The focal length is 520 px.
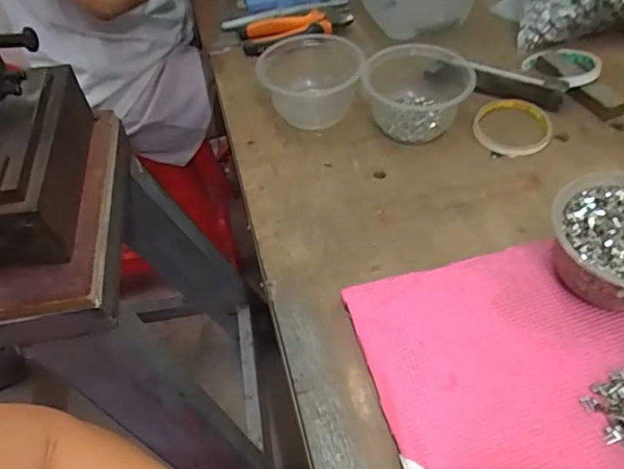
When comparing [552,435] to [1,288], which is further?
[1,288]

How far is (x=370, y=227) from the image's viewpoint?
494 mm

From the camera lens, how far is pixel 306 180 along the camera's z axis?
0.54m

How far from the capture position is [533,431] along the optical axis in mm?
355

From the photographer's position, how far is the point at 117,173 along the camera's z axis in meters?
0.66

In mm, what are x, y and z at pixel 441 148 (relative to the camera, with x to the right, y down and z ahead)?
(138, -92, 555)

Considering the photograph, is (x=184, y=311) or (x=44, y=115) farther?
(x=184, y=311)

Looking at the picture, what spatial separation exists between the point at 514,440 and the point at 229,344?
92.9 centimetres

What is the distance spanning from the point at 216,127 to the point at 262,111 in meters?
0.39

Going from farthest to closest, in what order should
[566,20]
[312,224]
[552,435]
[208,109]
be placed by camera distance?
[208,109]
[566,20]
[312,224]
[552,435]

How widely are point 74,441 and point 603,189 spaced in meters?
0.43

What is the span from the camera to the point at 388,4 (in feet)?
2.39

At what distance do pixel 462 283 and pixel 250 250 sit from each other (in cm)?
100.7

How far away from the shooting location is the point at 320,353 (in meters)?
0.42

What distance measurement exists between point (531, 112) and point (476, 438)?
1.265ft

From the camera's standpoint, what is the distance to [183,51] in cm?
93.1

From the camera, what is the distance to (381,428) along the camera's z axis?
0.37 metres

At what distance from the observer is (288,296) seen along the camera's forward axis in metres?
0.45

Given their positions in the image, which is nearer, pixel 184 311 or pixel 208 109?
pixel 208 109

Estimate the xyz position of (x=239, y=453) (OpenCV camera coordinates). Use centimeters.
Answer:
(-10.8, 32.8, 78.1)

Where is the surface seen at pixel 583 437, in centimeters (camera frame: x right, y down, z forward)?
(18.6, 13.9, 35.0)

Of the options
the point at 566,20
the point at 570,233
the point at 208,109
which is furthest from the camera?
the point at 208,109

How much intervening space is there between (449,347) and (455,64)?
0.35 m
